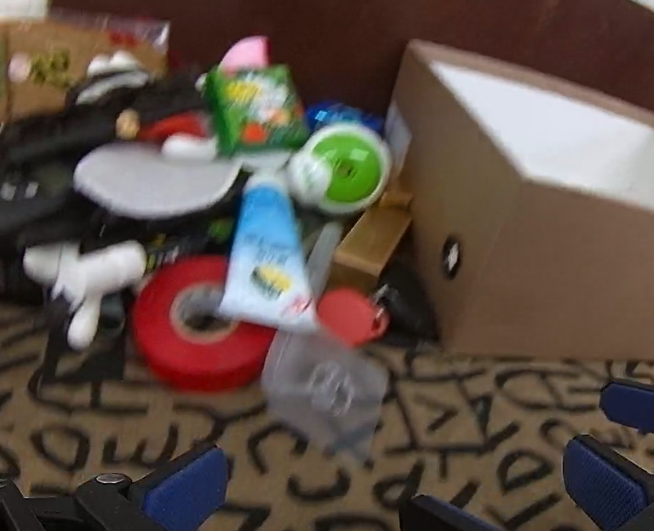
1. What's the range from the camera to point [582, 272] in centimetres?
Around 26.9 centimeters.
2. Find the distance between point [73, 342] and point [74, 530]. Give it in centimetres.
Close to 17.4 centimeters.
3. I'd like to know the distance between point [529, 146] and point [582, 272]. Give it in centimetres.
It's about 27.9 centimeters.
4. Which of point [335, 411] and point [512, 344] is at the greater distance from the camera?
Point [512, 344], it's more distant.
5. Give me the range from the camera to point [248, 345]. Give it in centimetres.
24.9 centimeters, roughly.
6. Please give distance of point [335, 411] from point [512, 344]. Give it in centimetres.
Close to 12.6 centimeters.
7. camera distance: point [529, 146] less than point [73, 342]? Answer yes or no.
no
